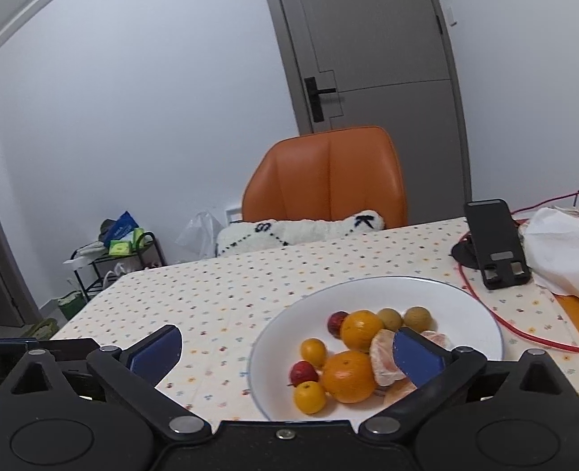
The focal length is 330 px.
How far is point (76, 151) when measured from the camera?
5.977 ft

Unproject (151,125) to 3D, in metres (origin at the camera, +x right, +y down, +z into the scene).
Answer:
(-0.782, -0.633, 1.725)

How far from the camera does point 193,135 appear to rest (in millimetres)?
1728

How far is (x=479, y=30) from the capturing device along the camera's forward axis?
1.037m

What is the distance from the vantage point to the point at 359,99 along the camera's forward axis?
1560mm

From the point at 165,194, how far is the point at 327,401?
1836 mm

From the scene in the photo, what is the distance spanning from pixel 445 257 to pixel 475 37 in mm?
1271

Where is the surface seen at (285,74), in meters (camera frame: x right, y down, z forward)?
(-0.021, -0.817, 1.556)

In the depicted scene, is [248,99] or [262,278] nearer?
[262,278]

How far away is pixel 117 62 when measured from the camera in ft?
5.234

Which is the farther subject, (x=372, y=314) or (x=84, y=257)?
(x=84, y=257)

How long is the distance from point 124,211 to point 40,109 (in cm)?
104.6

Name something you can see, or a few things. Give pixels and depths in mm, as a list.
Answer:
- orange chair (327,176): 875 mm

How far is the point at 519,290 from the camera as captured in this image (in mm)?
300

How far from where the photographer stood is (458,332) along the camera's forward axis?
0.829ft

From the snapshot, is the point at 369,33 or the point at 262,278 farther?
the point at 369,33

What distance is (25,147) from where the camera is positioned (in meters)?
1.842

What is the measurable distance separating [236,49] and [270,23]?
221mm
